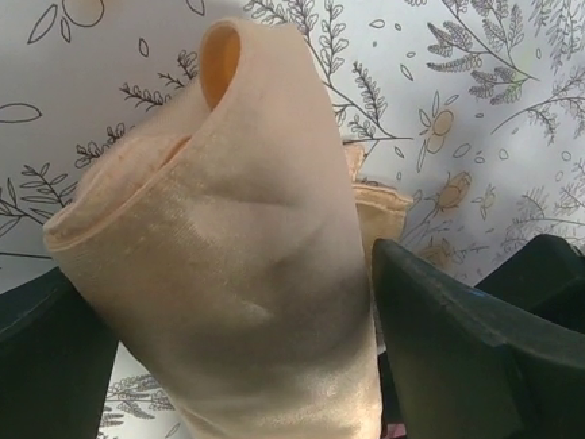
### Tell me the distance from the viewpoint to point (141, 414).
Around 0.188m.

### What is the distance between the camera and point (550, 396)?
Around 0.065m.

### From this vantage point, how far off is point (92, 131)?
Around 0.128m.

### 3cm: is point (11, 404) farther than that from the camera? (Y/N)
Y.

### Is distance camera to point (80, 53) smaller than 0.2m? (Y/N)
Y.

